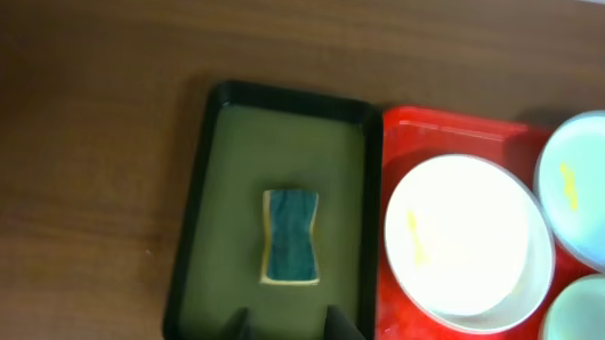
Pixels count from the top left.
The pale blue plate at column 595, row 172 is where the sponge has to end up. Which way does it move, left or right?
right
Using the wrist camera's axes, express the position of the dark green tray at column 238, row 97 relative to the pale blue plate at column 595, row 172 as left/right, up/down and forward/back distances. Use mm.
left: 427 / up: 81 / back: 34
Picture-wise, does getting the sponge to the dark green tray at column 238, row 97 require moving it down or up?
up
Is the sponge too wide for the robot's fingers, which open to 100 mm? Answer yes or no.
No.
